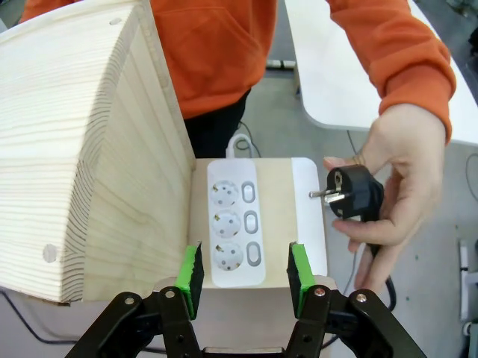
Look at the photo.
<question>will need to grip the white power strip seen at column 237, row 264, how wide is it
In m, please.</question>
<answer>0.069 metres</answer>
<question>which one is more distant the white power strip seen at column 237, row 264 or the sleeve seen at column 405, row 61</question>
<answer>The white power strip</answer>
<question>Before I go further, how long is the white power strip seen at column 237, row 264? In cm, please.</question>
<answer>17.6 centimetres</answer>
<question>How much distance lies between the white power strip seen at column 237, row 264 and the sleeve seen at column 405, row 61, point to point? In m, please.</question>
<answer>0.295 metres</answer>
